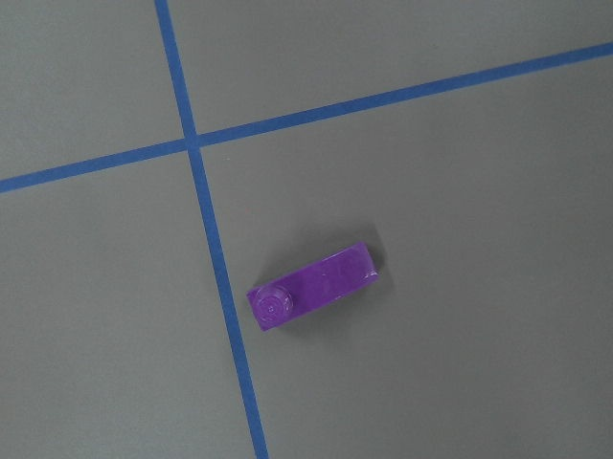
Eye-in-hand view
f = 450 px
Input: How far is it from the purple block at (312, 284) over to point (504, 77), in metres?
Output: 0.221
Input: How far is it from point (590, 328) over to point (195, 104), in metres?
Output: 0.354
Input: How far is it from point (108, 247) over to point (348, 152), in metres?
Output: 0.201
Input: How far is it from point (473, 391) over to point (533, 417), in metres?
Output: 0.051
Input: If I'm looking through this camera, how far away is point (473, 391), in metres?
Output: 0.345
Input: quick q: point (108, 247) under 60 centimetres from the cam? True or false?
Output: true
